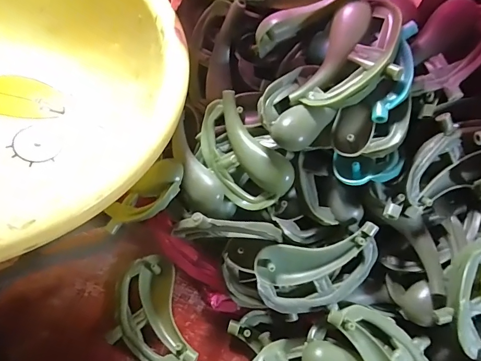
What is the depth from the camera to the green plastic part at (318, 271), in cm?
20.0
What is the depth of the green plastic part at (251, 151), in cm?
20.4
